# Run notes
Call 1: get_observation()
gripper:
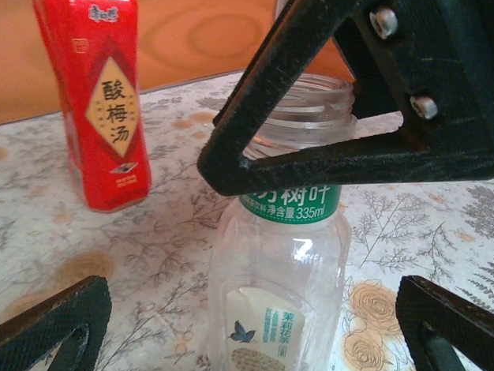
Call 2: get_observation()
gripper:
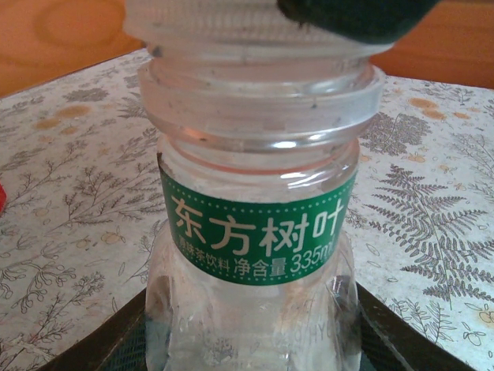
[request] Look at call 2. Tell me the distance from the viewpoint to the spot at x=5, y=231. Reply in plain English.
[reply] Its depth is about 22.2 cm.
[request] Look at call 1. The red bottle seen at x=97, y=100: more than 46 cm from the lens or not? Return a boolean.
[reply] False
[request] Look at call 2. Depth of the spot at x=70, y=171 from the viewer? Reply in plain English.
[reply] Roughly 28.7 cm.
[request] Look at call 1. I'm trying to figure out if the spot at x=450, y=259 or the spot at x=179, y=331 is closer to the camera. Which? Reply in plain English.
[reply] Closer: the spot at x=179, y=331
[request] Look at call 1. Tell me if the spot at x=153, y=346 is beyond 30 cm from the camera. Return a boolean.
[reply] False
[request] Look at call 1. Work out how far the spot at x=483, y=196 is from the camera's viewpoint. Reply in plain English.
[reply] Depth: 38.2 cm.
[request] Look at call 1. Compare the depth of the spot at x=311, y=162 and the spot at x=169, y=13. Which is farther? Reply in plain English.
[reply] The spot at x=169, y=13 is further.
